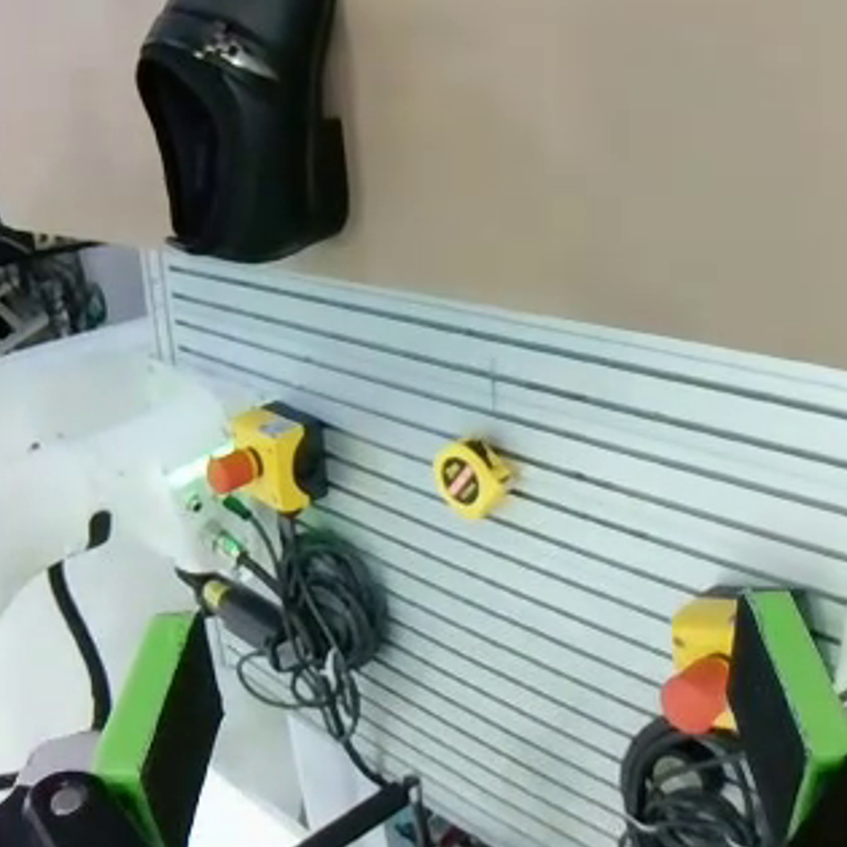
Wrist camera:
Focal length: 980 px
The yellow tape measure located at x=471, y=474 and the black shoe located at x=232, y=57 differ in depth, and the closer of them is the black shoe.
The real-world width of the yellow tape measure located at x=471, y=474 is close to 6 cm.
